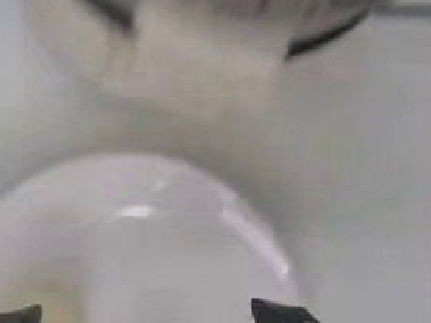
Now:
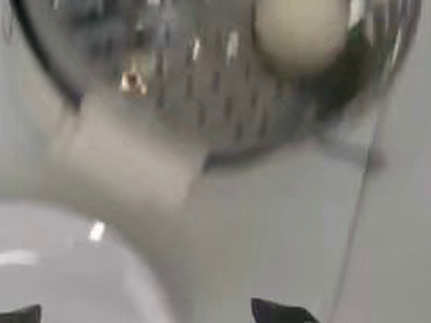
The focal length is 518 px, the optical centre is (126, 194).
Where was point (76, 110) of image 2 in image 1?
[126, 31]
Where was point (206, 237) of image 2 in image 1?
[290, 146]
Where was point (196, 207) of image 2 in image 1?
[272, 117]
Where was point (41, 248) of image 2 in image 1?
[120, 199]
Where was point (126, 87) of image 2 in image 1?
out of view
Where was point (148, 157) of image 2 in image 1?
[226, 52]
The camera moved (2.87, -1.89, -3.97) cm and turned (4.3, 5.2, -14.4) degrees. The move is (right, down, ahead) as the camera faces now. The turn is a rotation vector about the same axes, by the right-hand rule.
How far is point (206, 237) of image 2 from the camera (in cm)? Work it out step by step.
In image 1: (290, 146)
Lens distortion: small
Corrected for the turn = (290, 146) rotated by (-4.3, -5.2, 14.4) degrees = (242, 221)
Shift in x = 242 - 206 = 36 px
Pixels from centre = 242 - 126 = 116 px
Depth = (focal length × move right - pixels from centre × move ahead) / shift = (518 × 2.87 - 116 × (-3.97)) / 36 = (1486.66 - (-460.52)) / 36 = 1947.18 / 36 = 54.1 cm
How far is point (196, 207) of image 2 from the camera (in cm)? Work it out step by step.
In image 1: (272, 117)
Lens distortion: small
Corrected for the turn = (272, 117) rotated by (-4.3, -5.2, 14.4) degrees = (231, 189)
Shift in x = 231 - 196 = 35 px
Pixels from centre = 231 - 126 = 105 px
Depth = (focal length × move right - pixels from centre × move ahead) / shift = (518 × 2.87 - 105 × (-3.97)) / 35 = (1486.66 - (-416.85)) / 35 = 1903.51 / 35 = 54.4 cm
